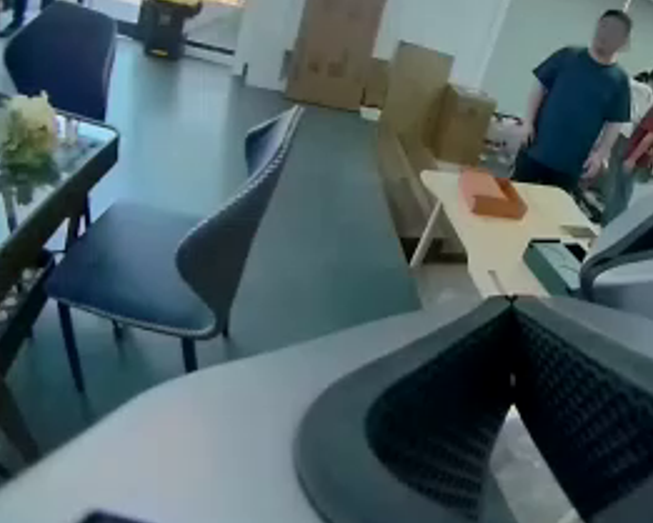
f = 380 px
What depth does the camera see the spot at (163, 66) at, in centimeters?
312.9 cm or so.

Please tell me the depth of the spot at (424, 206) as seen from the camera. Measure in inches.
Estimated at 95.2 in.

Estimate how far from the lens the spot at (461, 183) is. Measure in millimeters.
1551 mm or so.

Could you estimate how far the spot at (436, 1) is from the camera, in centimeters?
That's 279.7 cm.

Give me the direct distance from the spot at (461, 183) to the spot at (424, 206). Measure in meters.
About 0.869 m apart.

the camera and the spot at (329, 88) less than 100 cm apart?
no

